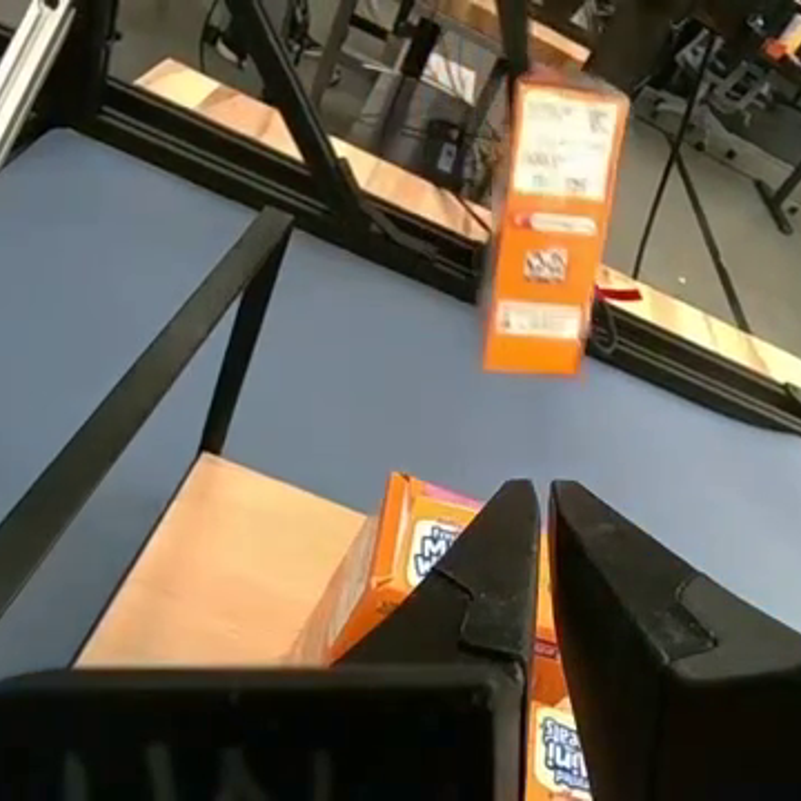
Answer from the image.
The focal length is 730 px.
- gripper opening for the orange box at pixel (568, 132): 4.2 cm.
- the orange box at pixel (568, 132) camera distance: 27.7 cm.
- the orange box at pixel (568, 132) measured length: 11.6 cm.
